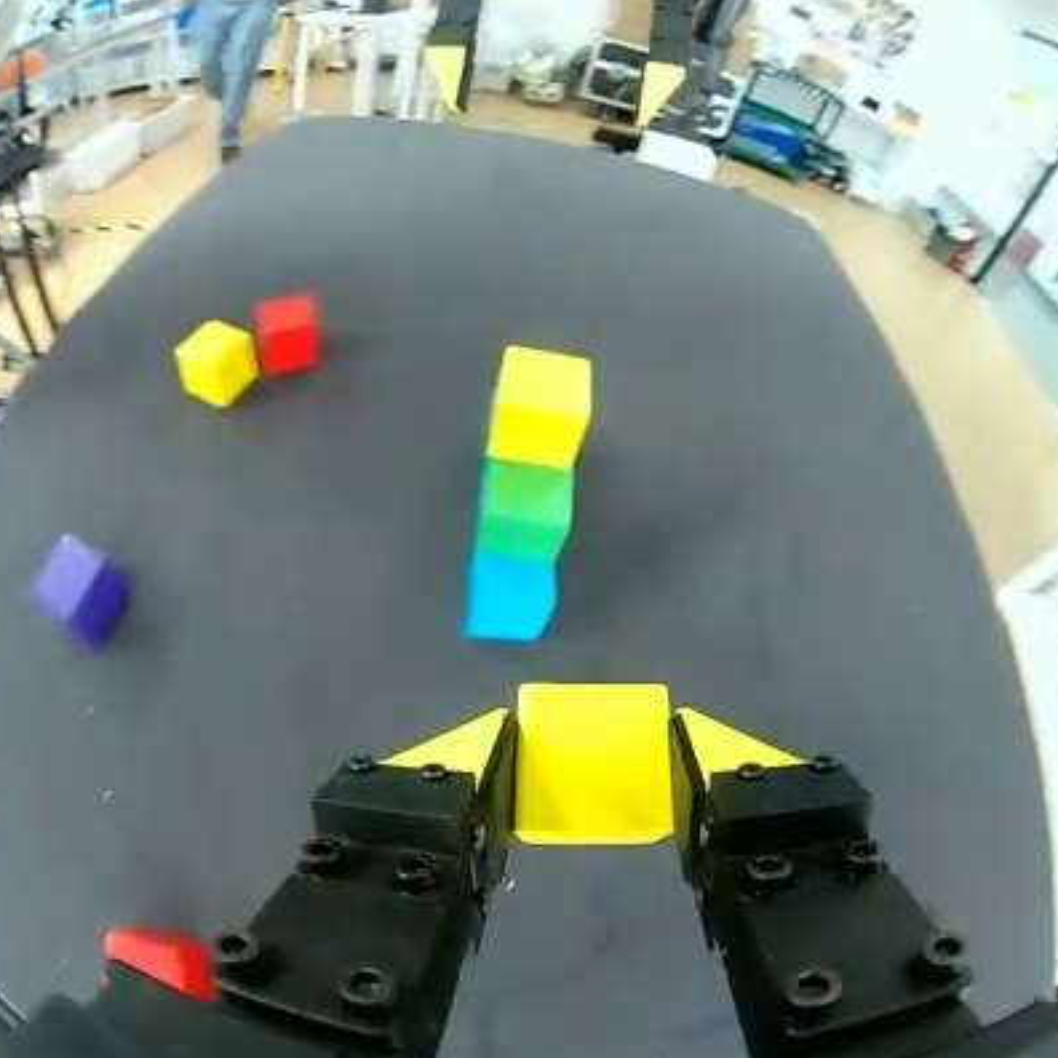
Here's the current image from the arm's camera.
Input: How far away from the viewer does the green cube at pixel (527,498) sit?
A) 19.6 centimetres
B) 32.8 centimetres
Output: A) 19.6 centimetres
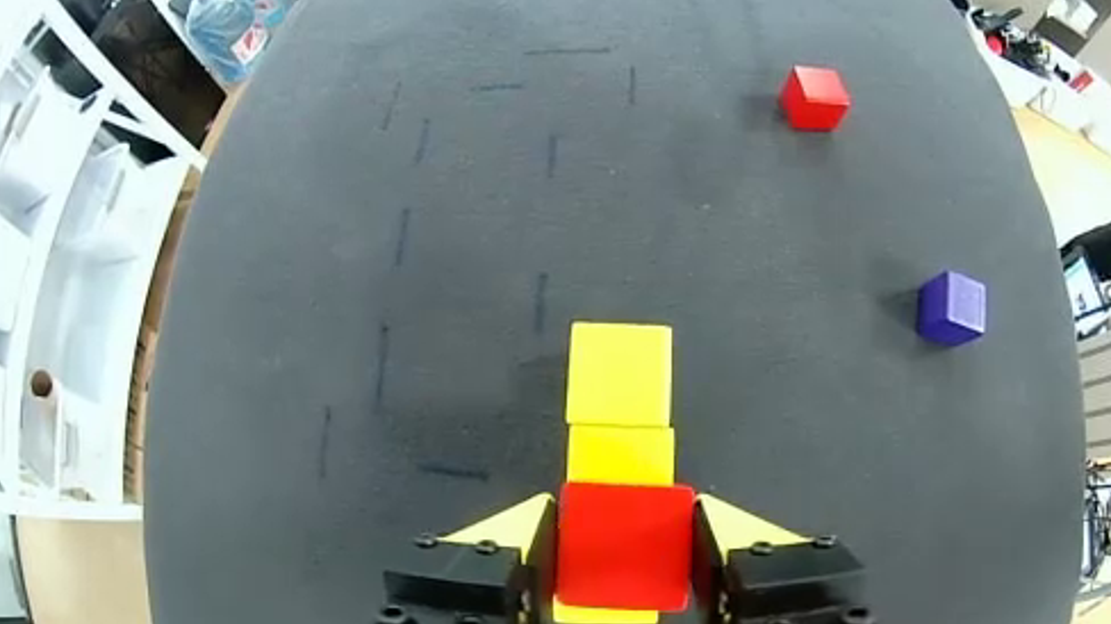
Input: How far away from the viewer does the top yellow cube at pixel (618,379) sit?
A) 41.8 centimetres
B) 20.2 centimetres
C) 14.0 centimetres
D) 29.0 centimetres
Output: C) 14.0 centimetres
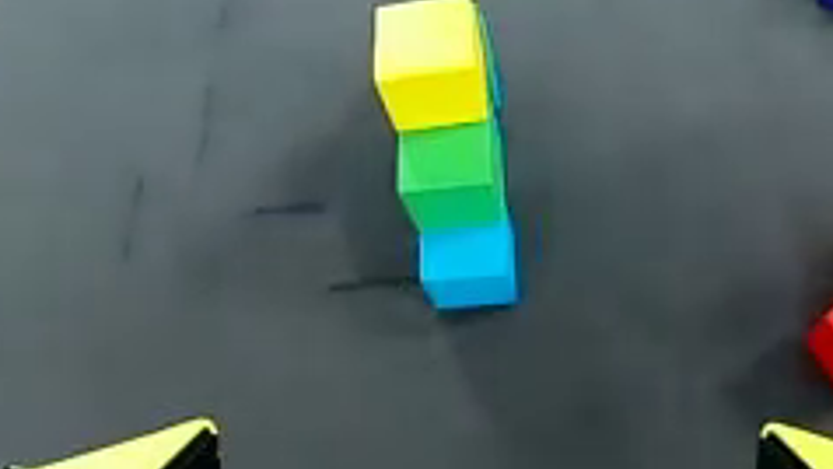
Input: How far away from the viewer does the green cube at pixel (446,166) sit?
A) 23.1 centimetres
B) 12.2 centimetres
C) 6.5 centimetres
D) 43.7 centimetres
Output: A) 23.1 centimetres
